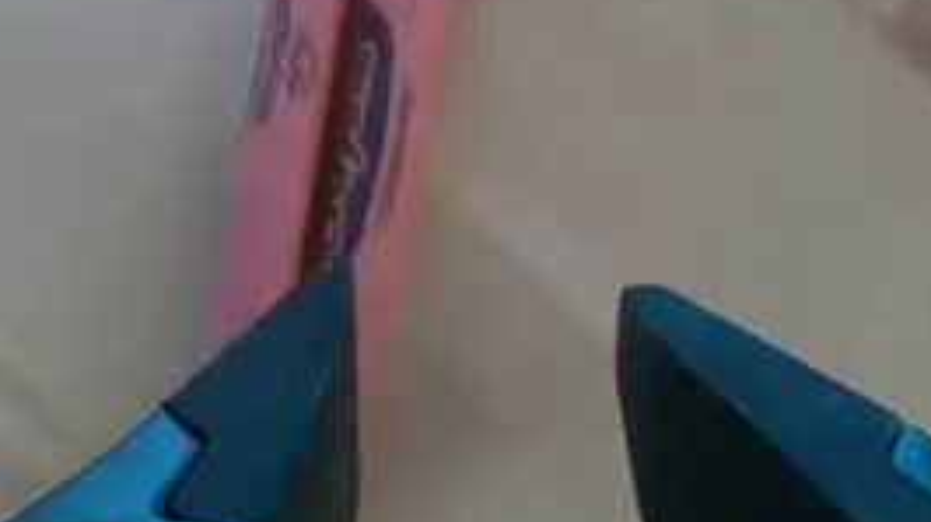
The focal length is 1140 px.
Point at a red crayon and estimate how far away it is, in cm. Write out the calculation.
Position in the image: (400, 29)
Edges: (345, 73), (441, 89)
Size in pixels = √((441 - 345)² + (89 - 73)²) = 97 px
Real size ≈ 1.1 cm
Depth = focal length × real size / size in pixels = 1140 × 1.1 / 97 = 12.9 cm
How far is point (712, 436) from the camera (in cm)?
8.3
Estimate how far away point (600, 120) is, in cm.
12.5
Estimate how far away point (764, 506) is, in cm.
7.5
